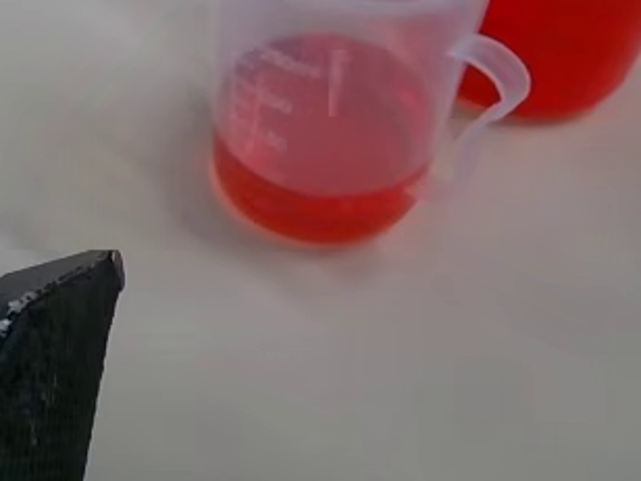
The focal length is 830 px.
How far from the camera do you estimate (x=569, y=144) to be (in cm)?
25.9

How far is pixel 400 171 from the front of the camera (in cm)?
21.5

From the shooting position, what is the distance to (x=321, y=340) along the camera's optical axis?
0.688ft

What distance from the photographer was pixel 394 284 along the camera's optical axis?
22.3 cm

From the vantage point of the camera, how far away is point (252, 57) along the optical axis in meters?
0.194

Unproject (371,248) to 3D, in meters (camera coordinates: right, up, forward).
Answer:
(0.014, -0.002, 0.228)

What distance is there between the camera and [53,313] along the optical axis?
0.257 ft

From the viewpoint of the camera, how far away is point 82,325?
0.086 metres

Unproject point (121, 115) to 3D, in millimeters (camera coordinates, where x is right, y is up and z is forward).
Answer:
(-60, 38, 248)

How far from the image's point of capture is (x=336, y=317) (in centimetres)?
21.5

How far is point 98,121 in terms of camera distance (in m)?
0.246

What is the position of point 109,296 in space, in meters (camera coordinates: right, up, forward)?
(-0.025, -0.007, 0.096)
